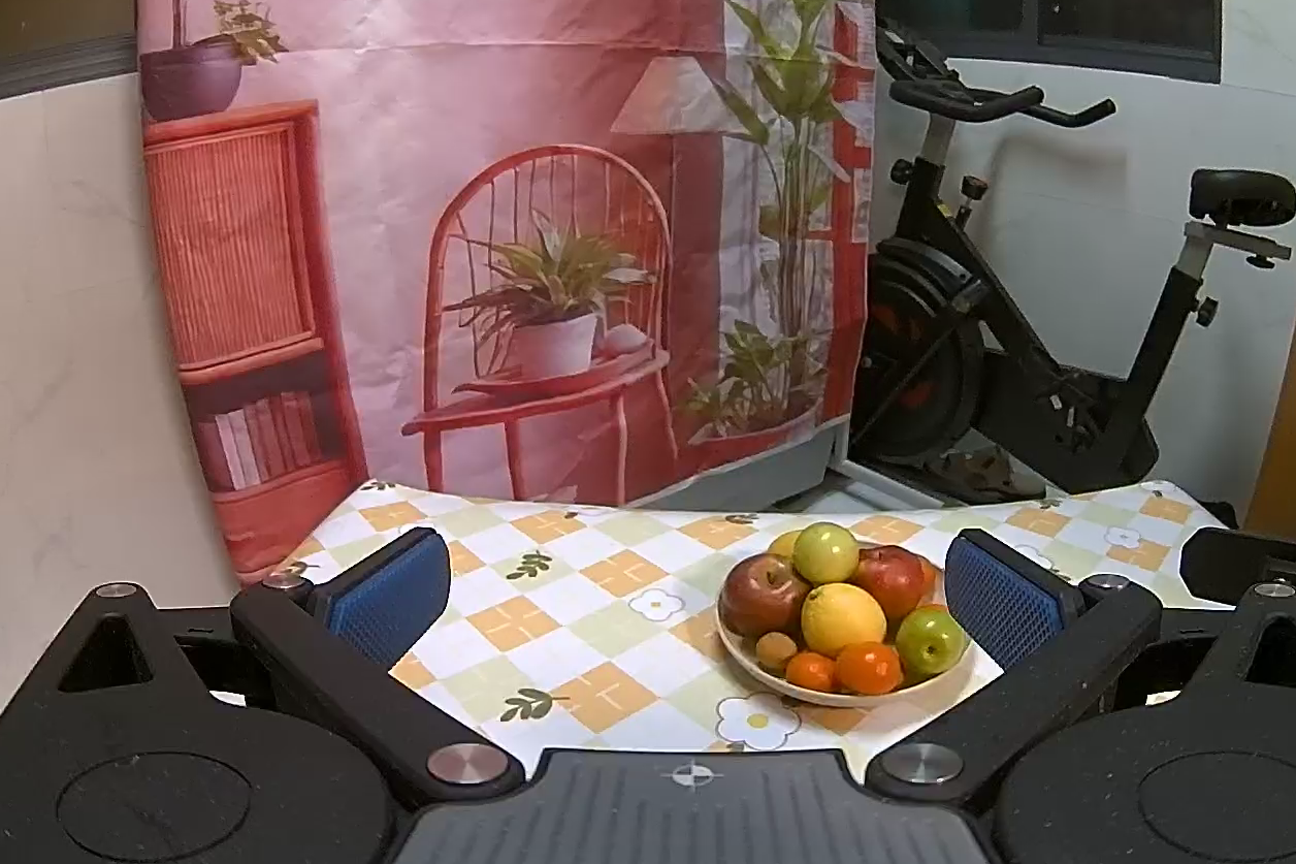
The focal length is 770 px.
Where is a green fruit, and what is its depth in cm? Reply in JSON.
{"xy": [827, 552], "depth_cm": 52.0}
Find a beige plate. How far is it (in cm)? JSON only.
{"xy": [741, 650], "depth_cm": 52.2}
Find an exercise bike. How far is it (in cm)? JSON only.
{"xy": [930, 385], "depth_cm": 158.2}
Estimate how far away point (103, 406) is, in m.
0.927
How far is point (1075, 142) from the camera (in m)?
1.490
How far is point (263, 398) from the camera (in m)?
0.832
